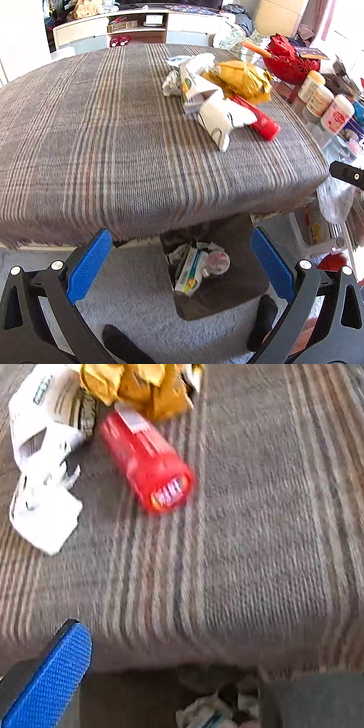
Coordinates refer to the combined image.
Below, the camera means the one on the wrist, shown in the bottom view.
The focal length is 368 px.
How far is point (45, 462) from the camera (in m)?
0.201
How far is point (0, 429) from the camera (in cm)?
35.7
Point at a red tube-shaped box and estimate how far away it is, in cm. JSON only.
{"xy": [149, 464], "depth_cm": 20.3}
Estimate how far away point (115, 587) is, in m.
0.201
